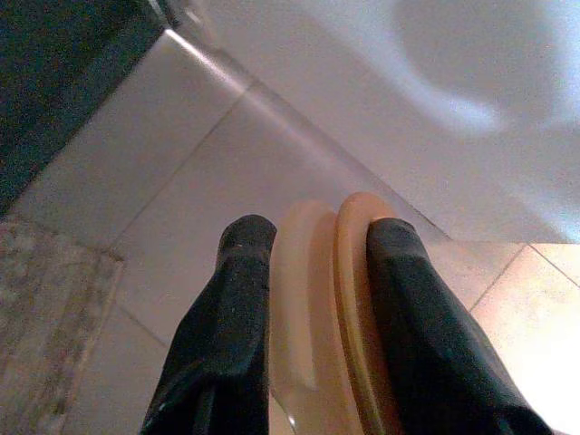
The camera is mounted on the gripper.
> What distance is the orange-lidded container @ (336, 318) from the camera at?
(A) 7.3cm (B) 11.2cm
(A)
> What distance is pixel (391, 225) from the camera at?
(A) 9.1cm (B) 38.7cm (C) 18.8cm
(A)
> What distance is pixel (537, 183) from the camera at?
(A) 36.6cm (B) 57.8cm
(A)
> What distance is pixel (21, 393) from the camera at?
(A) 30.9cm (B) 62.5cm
(B)
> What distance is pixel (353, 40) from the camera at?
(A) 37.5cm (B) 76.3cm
(A)
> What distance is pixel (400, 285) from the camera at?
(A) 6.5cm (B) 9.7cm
(A)
